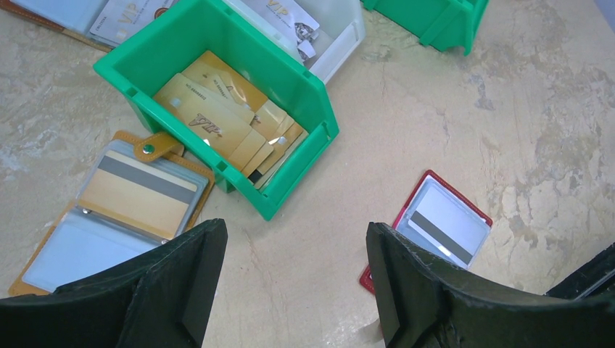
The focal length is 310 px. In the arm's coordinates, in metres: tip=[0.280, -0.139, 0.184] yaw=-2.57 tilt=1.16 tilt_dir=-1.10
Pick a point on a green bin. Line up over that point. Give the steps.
Green bin: pixel (199, 27)
Going straight down, the gripper lands at: (264, 252)
Gap right in the picture ≈ -0.077 m
Gap up in the picture ≈ 0.205 m
Picture right, in the arm's axes = (cos(yaw), sin(yaw)) = (cos(-2.57), sin(-2.57)) = (-0.841, -0.541)
Picture up, in the arm's axes = (-sin(yaw), cos(yaw)) = (0.541, -0.841)
Move = gap right * picture right + gap up * picture up = -0.077 * (-0.841, -0.541) + 0.205 * (0.541, -0.841) = (0.176, -0.131) m
Target = tip + move = (0.280, -0.139) + (0.176, -0.131) = (0.456, -0.270) m
Distance to move = sqrt(0.176^2 + (-0.131)^2) = 0.219 m
Lined up before moving (within 0.02 m)? 0.219 >= 0.02, so no
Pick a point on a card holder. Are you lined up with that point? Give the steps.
Card holder: pixel (135, 206)
Going straight down, the gripper lands at: (264, 252)
Gap right in the picture ≈ -0.118 m
Gap up in the picture ≈ 0.037 m
Picture right, in the arm's axes = (cos(yaw), sin(yaw)) = (cos(-2.57), sin(-2.57)) = (-0.841, -0.541)
Picture up, in the arm's axes = (-sin(yaw), cos(yaw)) = (0.541, -0.841)
Move = gap right * picture right + gap up * picture up = -0.118 * (-0.841, -0.541) + 0.037 * (0.541, -0.841) = (0.119, 0.033) m
Target = tip + move = (0.280, -0.139) + (0.119, 0.033) = (0.399, -0.106) m
Distance to move = sqrt(0.119^2 + 0.033^2) = 0.123 m
Lined up (within 0.02 m)? 0.123 >= 0.02, so no
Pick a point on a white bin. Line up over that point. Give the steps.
White bin: pixel (338, 16)
Going straight down, the gripper lands at: (264, 252)
Gap right in the picture ≈ 0.068 m
Gap up in the picture ≈ 0.265 m
Picture right, in the arm's axes = (cos(yaw), sin(yaw)) = (cos(-2.57), sin(-2.57)) = (-0.841, -0.541)
Picture up, in the arm's axes = (-sin(yaw), cos(yaw)) = (0.541, -0.841)
Move = gap right * picture right + gap up * picture up = 0.068 * (-0.841, -0.541) + 0.265 * (0.541, -0.841) = (0.086, -0.260) m
Target = tip + move = (0.280, -0.139) + (0.086, -0.260) = (0.366, -0.399) m
Distance to move = sqrt(0.086^2 + (-0.260)^2) = 0.274 m
Lined up before moving (within 0.02 m)? 0.274 >= 0.02, so no
